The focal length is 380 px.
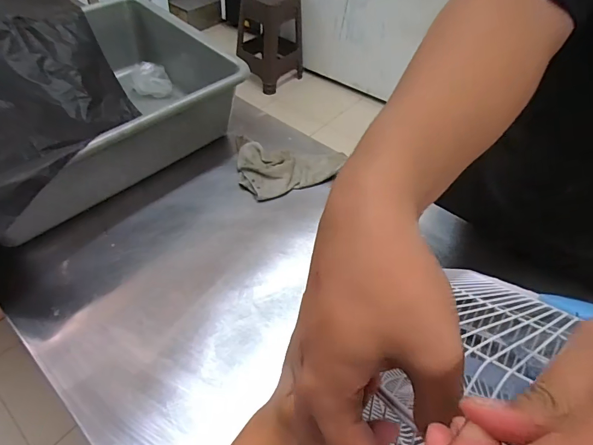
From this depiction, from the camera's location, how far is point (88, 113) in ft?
2.506

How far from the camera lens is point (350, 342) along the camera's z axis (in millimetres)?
161

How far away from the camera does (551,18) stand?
0.304m

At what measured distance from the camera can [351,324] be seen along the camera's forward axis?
160mm

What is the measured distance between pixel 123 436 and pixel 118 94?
0.711 m

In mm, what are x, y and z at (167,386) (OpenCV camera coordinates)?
(-170, 216, 482)

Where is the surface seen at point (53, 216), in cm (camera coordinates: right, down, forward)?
(-39.4, -1.0, 58.0)

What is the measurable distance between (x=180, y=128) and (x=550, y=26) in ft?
2.036

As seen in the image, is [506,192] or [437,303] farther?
[506,192]

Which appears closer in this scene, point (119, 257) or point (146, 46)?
point (119, 257)

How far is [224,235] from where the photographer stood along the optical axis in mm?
683

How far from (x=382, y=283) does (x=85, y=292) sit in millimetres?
563

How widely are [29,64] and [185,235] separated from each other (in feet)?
1.549

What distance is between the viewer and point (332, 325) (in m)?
0.166

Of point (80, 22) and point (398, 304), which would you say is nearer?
point (398, 304)

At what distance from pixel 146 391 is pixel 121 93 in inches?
26.44

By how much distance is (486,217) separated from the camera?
0.681 metres

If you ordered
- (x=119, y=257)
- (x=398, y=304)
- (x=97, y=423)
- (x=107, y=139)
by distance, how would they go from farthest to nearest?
(x=119, y=257) → (x=107, y=139) → (x=97, y=423) → (x=398, y=304)

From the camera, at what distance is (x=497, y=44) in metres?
0.275

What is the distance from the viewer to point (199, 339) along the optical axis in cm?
53.4

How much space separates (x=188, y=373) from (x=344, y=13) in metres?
2.602

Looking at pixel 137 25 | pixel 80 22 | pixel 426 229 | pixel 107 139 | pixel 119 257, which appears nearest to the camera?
pixel 107 139

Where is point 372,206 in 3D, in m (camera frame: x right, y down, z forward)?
(0.033, -0.007, 0.168)
